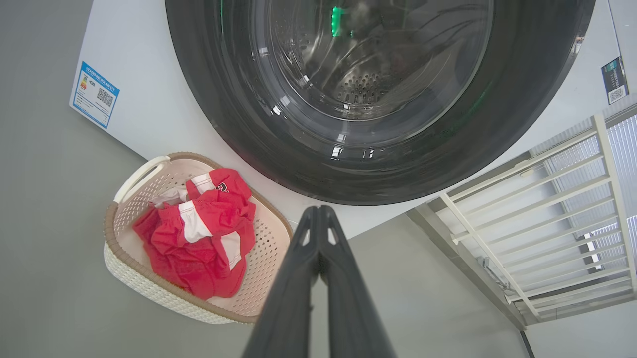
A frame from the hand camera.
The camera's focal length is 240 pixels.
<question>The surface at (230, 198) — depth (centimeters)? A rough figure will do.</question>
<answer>45 centimeters</answer>
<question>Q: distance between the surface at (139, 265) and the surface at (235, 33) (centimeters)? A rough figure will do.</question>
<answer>33 centimeters</answer>
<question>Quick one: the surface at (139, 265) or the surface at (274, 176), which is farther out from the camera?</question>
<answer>The surface at (274, 176)</answer>
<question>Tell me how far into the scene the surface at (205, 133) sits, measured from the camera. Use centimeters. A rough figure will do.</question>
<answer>44 centimeters</answer>
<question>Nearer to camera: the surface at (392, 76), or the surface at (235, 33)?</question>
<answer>The surface at (235, 33)</answer>
